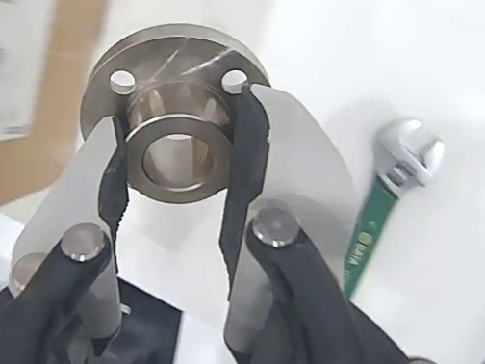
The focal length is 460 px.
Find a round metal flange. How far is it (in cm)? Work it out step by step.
Location: (173, 83)
Edges: (134, 188), (200, 26)
Span in the image = √((200 - 134)² + (188 - 26)²) = 175 px
Actual span ≈ 4.7 cm
Depth = focal length · actual span / span in the image = 460 · 4.7 / 175 = 12.4 cm
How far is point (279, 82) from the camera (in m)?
0.32
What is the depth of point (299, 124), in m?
0.10
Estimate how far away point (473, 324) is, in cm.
29.1
